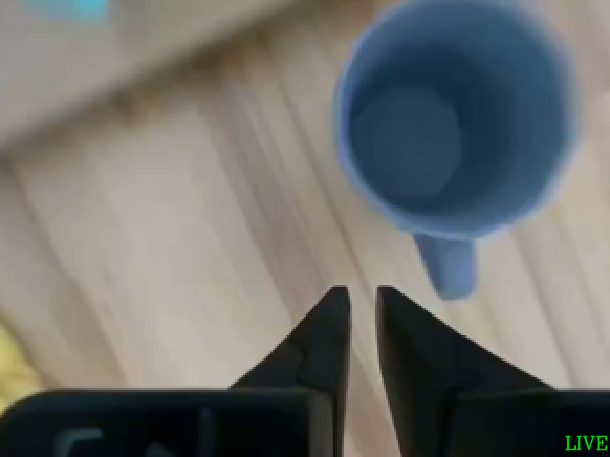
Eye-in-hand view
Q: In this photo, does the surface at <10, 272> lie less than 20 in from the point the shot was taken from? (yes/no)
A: Yes
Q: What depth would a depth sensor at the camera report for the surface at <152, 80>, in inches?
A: 9.4
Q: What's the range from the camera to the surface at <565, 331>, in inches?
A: 9.8
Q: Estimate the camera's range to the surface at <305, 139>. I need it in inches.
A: 9.5
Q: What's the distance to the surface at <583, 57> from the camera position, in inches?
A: 9.1
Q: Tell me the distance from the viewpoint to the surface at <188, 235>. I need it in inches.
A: 9.8
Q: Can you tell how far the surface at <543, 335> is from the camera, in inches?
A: 9.8
